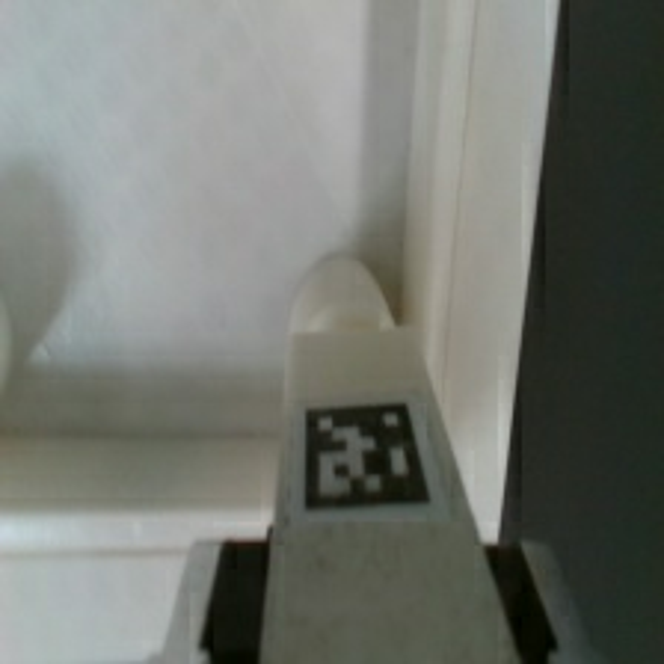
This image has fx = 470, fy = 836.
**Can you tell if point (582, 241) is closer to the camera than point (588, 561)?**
yes

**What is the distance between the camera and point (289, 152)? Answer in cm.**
13.8 centimeters

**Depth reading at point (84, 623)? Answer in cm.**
13.7 centimeters

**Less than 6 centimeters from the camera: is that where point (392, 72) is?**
no

